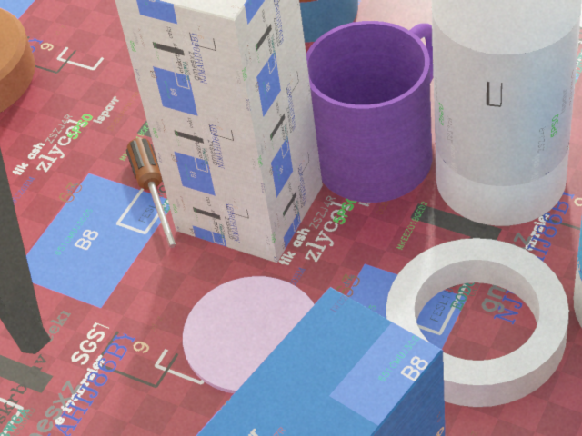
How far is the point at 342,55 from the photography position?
90.2 centimetres

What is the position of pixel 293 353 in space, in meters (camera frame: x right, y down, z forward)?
(0.001, 0.058, 0.562)

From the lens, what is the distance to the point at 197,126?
0.803 meters

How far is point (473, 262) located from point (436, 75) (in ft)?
0.392

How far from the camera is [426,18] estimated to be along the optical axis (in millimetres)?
1017

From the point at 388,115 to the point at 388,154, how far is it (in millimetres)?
36

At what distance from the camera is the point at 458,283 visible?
852 millimetres

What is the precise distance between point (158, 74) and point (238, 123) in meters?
0.055

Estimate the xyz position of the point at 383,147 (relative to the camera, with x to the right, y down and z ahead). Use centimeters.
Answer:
(6.0, -4.6, 86.3)

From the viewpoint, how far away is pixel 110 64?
1020mm

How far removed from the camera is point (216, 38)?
0.733 meters

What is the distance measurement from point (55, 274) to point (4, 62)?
186mm

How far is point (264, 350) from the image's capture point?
830 millimetres

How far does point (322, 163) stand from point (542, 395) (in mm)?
221

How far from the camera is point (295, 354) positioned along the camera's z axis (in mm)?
562

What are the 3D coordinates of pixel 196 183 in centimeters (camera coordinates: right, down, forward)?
(-6.0, -2.2, 85.0)

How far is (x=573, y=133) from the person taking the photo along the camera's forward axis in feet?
3.039

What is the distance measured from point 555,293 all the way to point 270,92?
0.698 ft
